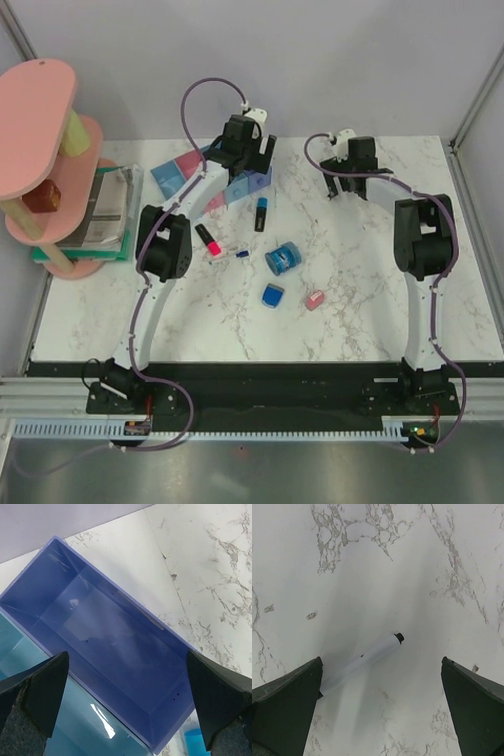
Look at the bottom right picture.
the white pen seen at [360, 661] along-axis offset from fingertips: 0.008 meters.
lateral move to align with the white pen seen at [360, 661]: 0.016 meters to the left.
